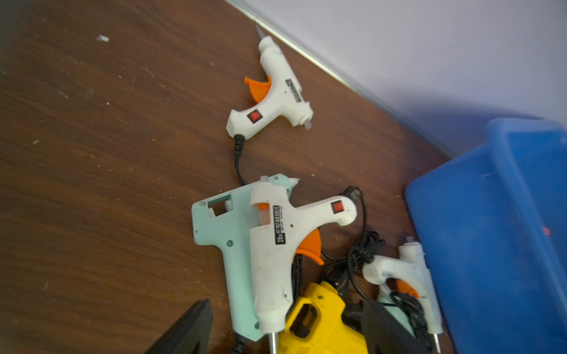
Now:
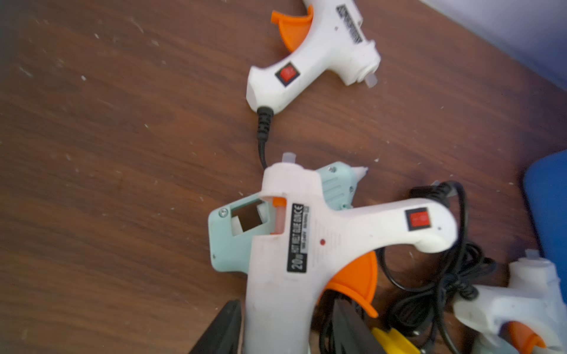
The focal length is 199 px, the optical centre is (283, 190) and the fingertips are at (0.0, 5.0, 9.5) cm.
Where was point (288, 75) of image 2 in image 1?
[255, 117]
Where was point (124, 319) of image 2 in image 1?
[129, 275]
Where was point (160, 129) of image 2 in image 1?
[163, 143]
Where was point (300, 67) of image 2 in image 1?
[263, 113]
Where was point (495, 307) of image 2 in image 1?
[382, 265]
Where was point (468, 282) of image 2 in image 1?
[368, 252]
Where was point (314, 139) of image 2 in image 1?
[271, 158]
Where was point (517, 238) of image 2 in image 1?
[403, 231]
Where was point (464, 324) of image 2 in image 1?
[370, 282]
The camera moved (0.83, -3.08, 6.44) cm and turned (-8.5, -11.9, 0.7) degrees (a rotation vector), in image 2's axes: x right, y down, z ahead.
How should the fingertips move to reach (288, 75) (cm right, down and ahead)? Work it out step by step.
In image 1: (255, 117)
Lens distortion: small
Corrected for the turn = (255, 117) rotated by (8.5, 11.9, -0.7) degrees = (295, 82)
Disparity in x = 295 - 288 = 7 px, too small to triangulate
Estimated depth ~ 13.3 cm
Right of the camera ~ 0.3 cm
Down from the camera ~ -7.3 cm
Offset = (right, down, depth) - fingertips = (0.3, -7.3, 13.3) - (0.0, 5.0, 9.5) = (0.3, -12.3, 3.8) cm
Between the fingers? no
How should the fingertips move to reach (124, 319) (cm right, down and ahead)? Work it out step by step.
In image 1: (129, 275)
Lens distortion: small
Corrected for the turn = (129, 275) rotated by (8.5, 11.9, -0.7) degrees = (192, 235)
Disparity in y = 235 - 319 = -84 px
Pixels from centre = 235 - 190 = 45 px
Depth = (focal length * move down - pixels from centre * move ahead) / disparity = (199 * (-3.08) - 45 * 6.44) / (-84) = (-612.92 - 289.8) / (-84) = -902.72 / (-84) = 10.7 cm
Right of the camera ~ -8.6 cm
Down from the camera ~ 6.4 cm
Offset = (right, down, depth) - fingertips = (-8.6, 6.4, 10.7) - (0.0, 5.0, 9.5) = (-8.6, 1.4, 1.2) cm
Between the fingers? no
